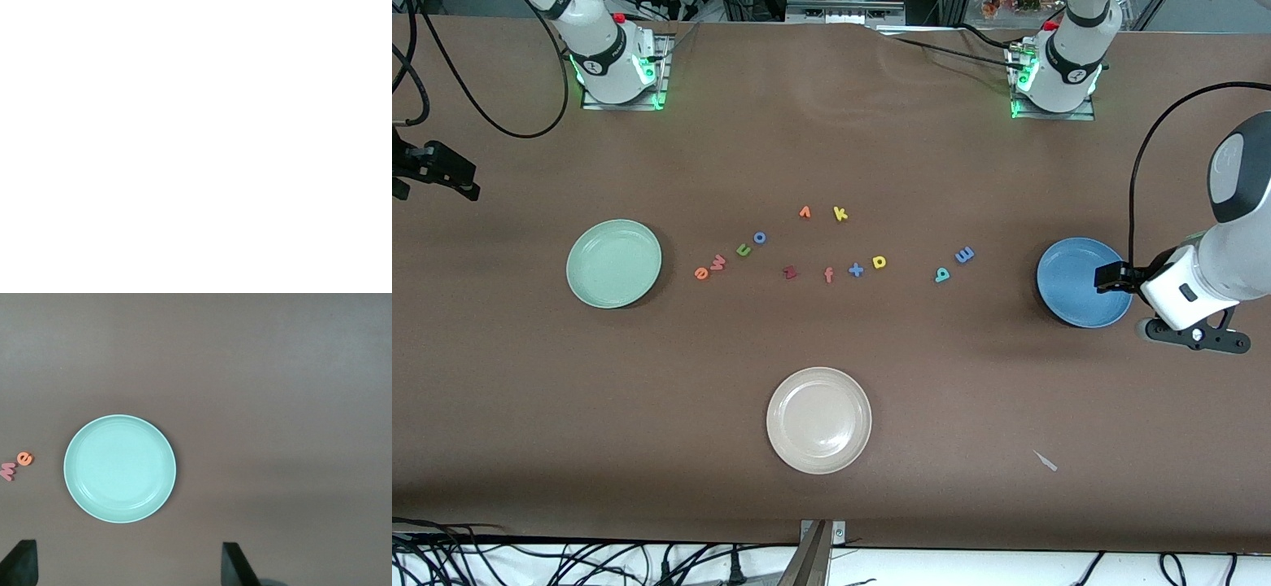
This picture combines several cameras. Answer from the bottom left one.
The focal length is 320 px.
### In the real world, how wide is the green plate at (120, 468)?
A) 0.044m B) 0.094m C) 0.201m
C)

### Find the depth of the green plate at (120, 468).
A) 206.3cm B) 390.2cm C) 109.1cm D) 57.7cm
D)

